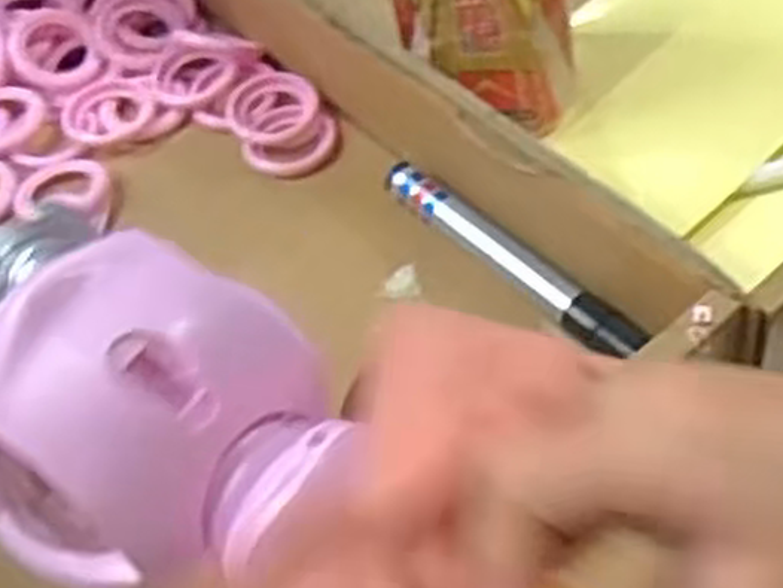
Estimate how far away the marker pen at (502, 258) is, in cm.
43.4
